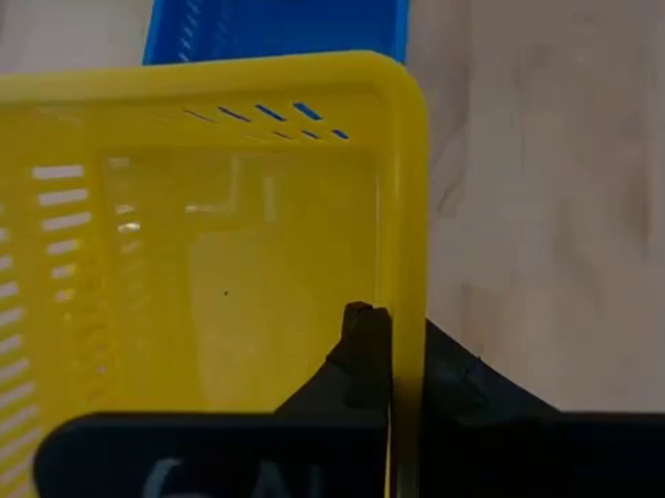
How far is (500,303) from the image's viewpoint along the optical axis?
0.23m

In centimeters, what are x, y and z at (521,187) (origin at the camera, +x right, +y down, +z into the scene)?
(10.3, -3.3, 23.9)

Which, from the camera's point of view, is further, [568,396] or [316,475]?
[568,396]

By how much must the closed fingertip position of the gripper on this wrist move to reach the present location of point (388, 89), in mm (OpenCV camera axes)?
(-6, -46, -36)

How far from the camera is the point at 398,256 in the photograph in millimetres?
75

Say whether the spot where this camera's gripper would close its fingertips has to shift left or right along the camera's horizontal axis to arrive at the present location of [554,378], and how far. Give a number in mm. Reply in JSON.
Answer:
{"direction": "right", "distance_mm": 98}

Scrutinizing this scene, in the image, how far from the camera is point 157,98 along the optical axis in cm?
8.5

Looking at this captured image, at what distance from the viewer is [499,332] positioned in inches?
9.00

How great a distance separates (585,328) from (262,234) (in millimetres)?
171

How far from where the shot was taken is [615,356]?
0.22 metres

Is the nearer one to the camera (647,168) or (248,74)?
(248,74)

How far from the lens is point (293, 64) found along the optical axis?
0.08 meters

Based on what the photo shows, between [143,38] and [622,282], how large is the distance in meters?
0.32

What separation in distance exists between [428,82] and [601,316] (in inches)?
6.24

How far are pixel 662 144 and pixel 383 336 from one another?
233 millimetres

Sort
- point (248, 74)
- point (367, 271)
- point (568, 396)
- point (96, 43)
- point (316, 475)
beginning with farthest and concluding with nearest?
point (96, 43)
point (568, 396)
point (367, 271)
point (248, 74)
point (316, 475)

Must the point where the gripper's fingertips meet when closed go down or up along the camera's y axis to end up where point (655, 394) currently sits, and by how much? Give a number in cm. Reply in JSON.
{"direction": "down", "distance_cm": 5.3}

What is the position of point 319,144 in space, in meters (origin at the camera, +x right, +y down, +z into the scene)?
(-0.005, -0.038, 0.163)

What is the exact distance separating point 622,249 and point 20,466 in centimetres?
27.9

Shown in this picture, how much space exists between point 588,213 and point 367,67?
0.20 meters

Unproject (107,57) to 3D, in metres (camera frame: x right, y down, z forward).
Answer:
(-0.141, -0.121, 0.288)

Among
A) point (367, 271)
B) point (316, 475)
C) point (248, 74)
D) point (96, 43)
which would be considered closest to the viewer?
point (316, 475)

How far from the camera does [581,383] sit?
21.9cm

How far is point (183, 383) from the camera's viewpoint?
0.19 meters

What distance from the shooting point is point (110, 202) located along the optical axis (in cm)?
18.2

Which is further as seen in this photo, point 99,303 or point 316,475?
point 99,303

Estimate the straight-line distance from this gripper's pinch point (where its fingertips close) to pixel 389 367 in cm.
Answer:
3.6
